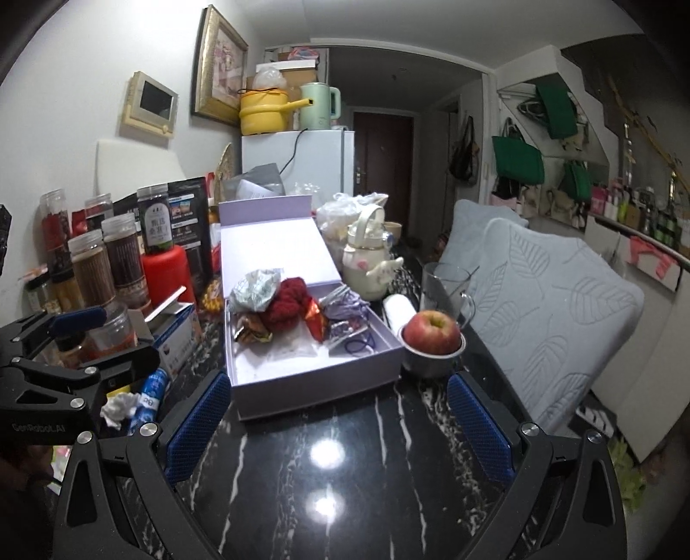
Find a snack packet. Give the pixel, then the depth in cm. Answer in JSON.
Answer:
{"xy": [252, 334], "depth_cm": 38.1}

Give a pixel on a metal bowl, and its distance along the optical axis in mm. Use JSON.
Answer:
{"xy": [430, 365], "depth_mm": 321}

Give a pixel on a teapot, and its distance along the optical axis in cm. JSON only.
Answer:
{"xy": [371, 258], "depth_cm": 49.9}

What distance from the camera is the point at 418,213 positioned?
366.1 cm

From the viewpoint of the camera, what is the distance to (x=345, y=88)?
7.727ft

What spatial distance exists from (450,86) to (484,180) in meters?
1.21

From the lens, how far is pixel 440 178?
115.62 inches

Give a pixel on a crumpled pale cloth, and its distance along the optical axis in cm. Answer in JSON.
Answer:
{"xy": [255, 288], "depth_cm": 37.4}

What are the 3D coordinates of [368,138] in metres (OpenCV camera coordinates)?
(0.423, -2.269, 3.373)

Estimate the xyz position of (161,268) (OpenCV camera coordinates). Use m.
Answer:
(-0.292, -0.042, 0.364)

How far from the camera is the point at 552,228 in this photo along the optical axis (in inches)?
66.44

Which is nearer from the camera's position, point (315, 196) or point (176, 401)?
point (176, 401)

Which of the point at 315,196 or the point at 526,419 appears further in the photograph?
the point at 315,196

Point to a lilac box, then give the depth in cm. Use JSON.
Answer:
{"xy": [276, 394], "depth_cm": 28.1}

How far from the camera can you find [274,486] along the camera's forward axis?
0.20 meters

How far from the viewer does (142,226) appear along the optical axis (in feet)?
1.12

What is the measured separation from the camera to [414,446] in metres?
0.25

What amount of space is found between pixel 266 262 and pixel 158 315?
241 mm

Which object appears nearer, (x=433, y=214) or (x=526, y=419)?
(x=526, y=419)

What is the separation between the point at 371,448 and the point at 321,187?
1076 millimetres

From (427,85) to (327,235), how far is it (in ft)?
8.50

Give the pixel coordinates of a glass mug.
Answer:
(449, 286)

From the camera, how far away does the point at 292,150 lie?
1.02 metres
